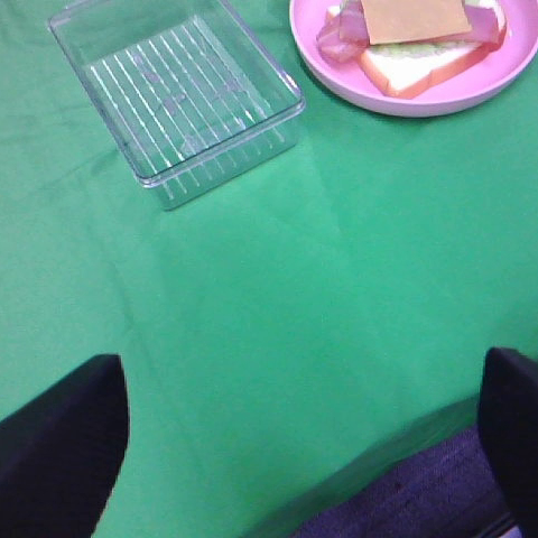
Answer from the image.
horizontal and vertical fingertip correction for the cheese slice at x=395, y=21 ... 3 in right, then 3 in up
